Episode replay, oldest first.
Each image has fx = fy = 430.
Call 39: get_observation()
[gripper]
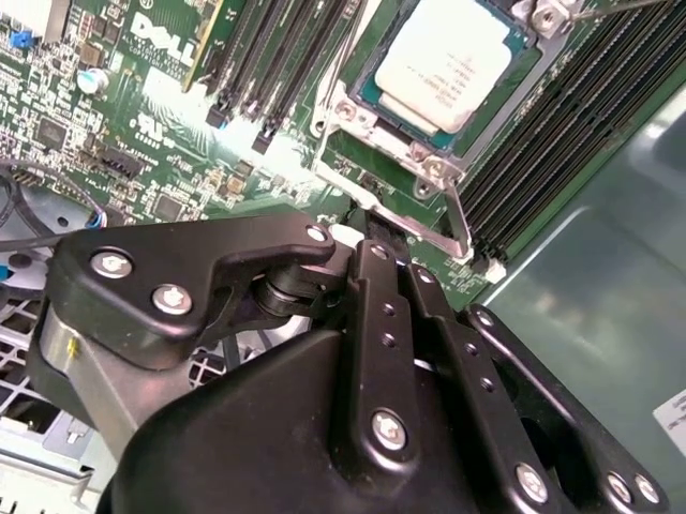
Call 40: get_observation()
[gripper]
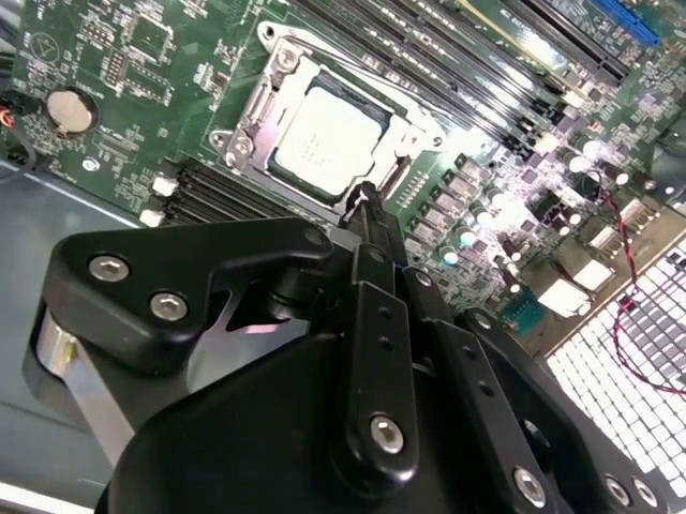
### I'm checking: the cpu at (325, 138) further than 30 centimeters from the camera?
nope

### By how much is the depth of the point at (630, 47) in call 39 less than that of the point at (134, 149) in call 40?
4.8 centimeters

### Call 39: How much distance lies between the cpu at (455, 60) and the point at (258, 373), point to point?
14.8 centimeters

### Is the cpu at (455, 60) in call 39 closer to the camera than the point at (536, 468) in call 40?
nope

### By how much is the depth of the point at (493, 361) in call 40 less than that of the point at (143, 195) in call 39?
9.7 centimeters

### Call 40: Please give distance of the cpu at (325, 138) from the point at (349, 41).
4.4 centimeters

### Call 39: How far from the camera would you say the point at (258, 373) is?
7.3 centimeters

